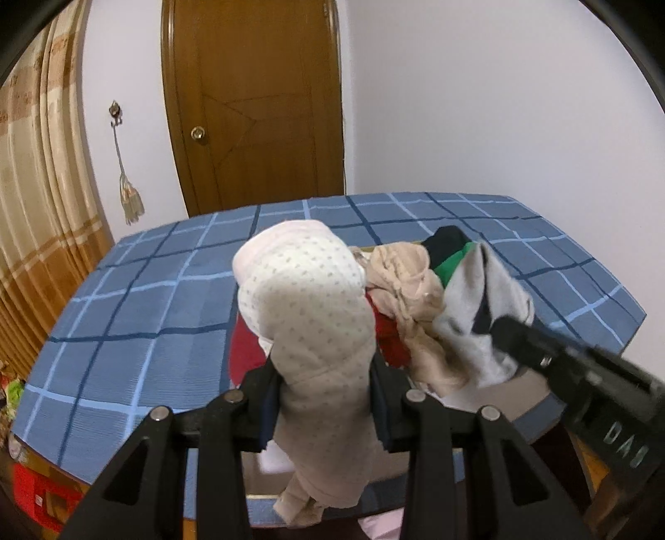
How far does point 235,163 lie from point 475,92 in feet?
3.539

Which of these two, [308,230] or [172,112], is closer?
[308,230]

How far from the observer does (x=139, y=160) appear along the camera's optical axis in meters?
0.824

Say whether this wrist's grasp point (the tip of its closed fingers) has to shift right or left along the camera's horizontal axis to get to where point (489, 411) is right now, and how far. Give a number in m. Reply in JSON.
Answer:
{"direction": "right", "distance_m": 0.054}

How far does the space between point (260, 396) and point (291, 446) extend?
37mm

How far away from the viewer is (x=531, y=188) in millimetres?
543

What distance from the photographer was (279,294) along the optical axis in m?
0.098

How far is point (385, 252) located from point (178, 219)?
3.920ft

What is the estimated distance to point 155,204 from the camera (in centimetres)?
97.6

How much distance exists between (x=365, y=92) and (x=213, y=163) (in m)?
0.854

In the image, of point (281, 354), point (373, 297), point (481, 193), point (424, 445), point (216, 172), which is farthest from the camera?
point (216, 172)

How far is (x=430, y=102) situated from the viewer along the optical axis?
75.2 centimetres

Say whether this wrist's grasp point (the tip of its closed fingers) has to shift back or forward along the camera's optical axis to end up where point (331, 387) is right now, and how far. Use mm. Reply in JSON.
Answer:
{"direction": "back", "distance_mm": 45}

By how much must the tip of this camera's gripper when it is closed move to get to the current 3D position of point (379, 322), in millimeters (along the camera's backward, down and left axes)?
(-72, -4, -44)

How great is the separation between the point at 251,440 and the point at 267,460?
0.126 m

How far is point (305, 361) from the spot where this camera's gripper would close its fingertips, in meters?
0.045

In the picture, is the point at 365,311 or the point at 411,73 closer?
the point at 365,311

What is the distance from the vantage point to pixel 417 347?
177mm

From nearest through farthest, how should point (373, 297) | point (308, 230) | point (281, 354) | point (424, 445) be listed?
point (424, 445), point (281, 354), point (308, 230), point (373, 297)

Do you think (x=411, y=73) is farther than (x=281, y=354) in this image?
Yes

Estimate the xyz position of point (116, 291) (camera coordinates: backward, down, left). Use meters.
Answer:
(-0.328, 0.012, 0.357)

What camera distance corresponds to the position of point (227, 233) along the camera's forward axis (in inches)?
17.87

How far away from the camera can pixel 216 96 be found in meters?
0.846

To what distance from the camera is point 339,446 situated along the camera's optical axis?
0.306ft

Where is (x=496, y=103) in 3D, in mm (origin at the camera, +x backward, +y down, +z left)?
(-516, -574, -539)

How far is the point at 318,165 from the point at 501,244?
113.9 cm

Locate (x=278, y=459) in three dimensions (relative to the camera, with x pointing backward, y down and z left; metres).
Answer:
(-0.155, 0.130, 0.035)
